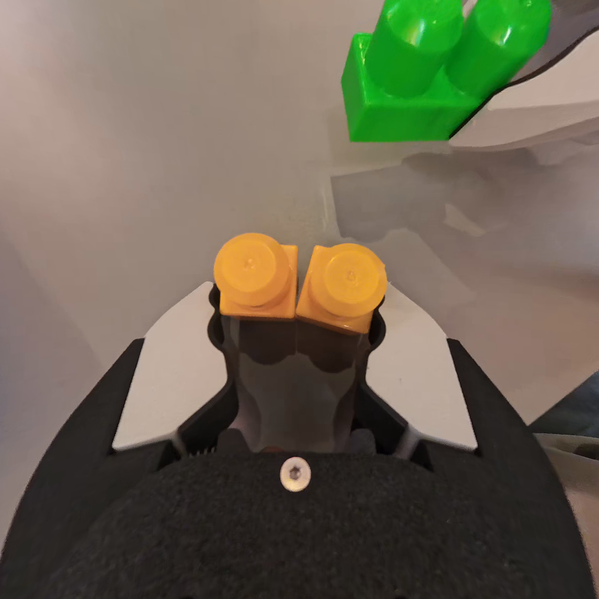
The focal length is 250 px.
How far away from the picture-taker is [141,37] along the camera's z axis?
0.167 meters

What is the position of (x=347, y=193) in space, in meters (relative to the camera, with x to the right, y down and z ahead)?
(0.029, -0.064, 0.152)

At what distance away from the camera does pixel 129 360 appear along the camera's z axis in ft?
0.257

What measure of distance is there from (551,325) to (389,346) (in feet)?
0.406

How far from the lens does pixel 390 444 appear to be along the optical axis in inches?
2.67

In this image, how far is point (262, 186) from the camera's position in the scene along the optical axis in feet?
0.500

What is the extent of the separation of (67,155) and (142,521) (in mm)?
205

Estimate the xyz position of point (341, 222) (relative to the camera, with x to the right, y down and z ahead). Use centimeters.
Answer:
(2.5, -4.6, 14.9)

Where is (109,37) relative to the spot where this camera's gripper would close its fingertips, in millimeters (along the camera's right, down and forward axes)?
(-125, -165, 24)

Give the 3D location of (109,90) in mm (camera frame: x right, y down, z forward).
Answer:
(-122, -134, 161)

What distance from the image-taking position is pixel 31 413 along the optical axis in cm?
13.3

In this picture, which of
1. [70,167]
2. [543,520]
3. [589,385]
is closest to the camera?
[543,520]

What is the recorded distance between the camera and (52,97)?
16.0 cm

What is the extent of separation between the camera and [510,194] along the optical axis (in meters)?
0.152

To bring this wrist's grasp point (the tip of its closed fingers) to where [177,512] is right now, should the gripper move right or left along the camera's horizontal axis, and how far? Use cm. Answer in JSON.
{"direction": "left", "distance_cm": 2.0}

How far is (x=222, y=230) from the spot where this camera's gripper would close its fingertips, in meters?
0.055

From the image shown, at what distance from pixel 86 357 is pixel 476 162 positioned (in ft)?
0.833

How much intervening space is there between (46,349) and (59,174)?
0.344 ft

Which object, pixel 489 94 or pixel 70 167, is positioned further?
pixel 70 167

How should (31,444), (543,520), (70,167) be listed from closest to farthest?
(543,520), (31,444), (70,167)

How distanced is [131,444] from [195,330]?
3.9cm

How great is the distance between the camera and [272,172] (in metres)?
0.154

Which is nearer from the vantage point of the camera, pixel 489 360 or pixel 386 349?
pixel 386 349

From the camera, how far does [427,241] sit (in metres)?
0.147

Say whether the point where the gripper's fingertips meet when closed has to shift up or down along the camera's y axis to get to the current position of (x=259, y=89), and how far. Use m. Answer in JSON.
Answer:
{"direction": "up", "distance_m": 0.126}

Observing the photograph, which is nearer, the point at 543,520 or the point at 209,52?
the point at 543,520

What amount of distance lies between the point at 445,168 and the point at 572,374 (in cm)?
13.6
